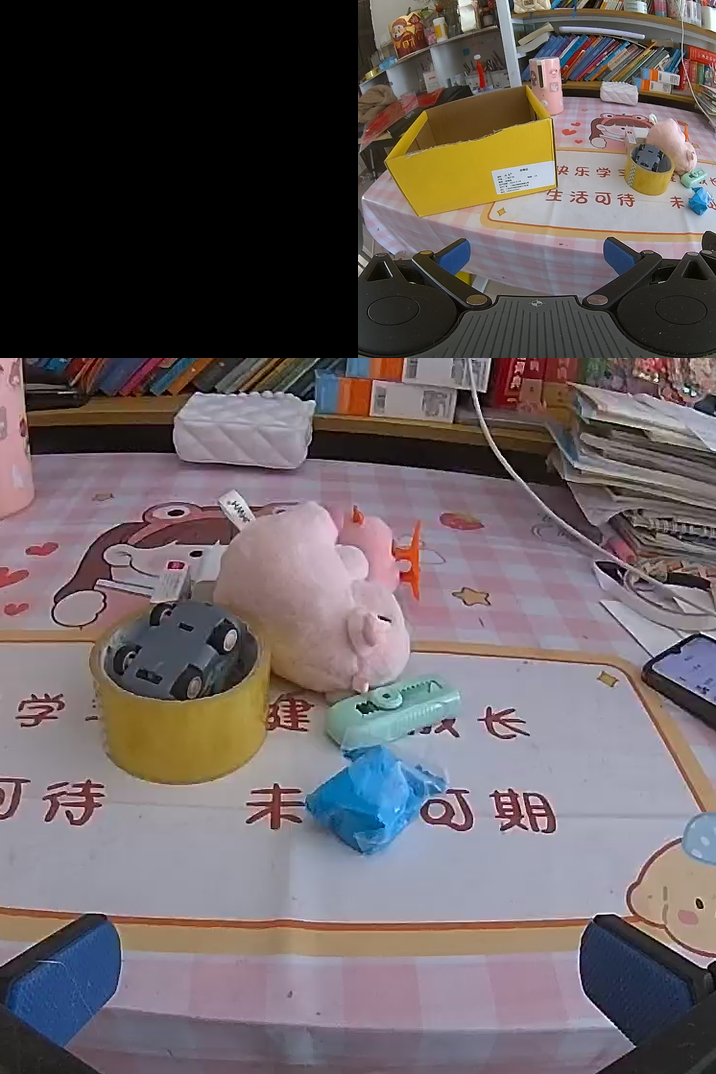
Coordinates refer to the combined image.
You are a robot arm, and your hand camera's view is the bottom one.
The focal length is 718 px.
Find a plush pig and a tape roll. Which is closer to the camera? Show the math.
Plush pig: at (316, 594), depth ≈ 32.8 cm
Tape roll: at (181, 714), depth ≈ 28.4 cm
Depths: 28.4 < 32.8
Closer: tape roll
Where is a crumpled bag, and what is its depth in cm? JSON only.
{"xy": [374, 800], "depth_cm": 27.4}
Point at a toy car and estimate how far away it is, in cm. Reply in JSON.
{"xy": [179, 657], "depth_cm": 30.8}
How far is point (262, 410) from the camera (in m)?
0.603
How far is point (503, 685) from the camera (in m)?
0.384
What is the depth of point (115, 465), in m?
0.620
